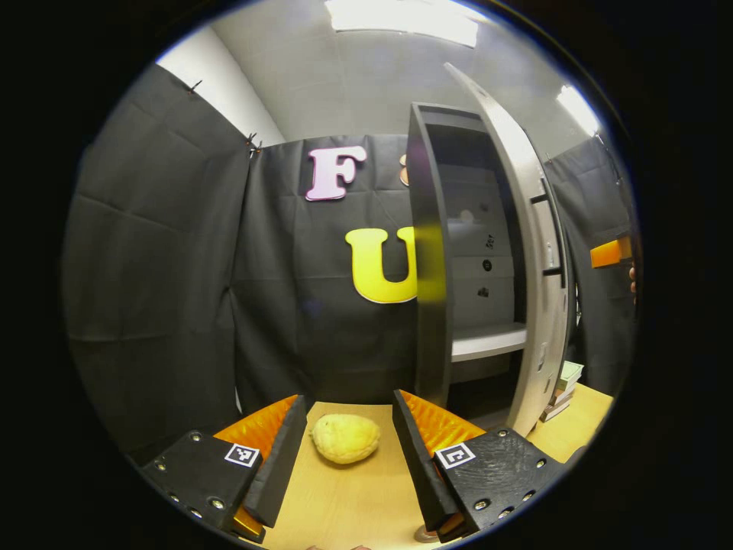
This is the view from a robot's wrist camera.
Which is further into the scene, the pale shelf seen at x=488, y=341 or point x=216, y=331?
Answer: Point x=216, y=331 is further away.
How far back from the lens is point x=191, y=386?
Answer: Close to 66.5cm.
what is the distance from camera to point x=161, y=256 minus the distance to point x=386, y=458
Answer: It's 16.3cm deeper.
